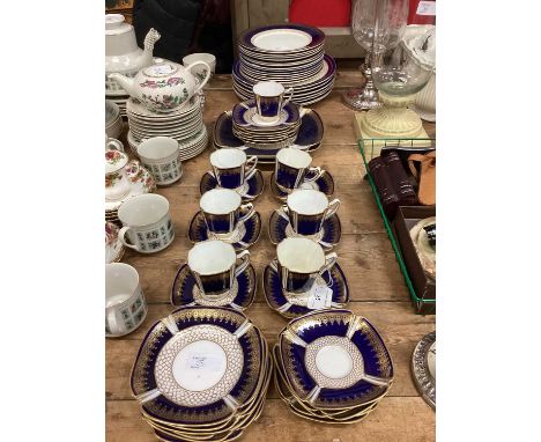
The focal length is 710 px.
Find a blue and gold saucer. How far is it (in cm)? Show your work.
Pixel: (299, 301)
Edges: (264, 293), (348, 288)
Size in the image = sqrt((348 - 264)^2 + (293 - 288)^2) = 84 px
Real size: about 12.5 cm
Distance from the camera = focal length * real size / size in the image = 710 * 12.5 / 84 = 105.7 cm
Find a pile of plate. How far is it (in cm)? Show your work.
Pixel: (332, 367)
Edges: (275, 345), (387, 389)
Size in the image = sqrt((387 - 275)^2 + (389 - 345)^2) = 120 px
Real size: about 15.9 cm
Distance from the camera = focal length * real size / size in the image = 710 * 15.9 / 120 = 94.1 cm
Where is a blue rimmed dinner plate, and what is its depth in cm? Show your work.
Pixel: (198, 367)
Edges: (136, 398), (260, 334)
Size in the image = sqrt((260 - 136)^2 + (398 - 334)^2) = 140 px
Real size: about 18.3 cm
Distance from the camera = focal length * real size / size in the image = 710 * 18.3 / 140 = 92.8 cm
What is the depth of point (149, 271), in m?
1.120
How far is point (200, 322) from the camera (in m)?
0.981
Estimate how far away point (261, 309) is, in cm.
105.6
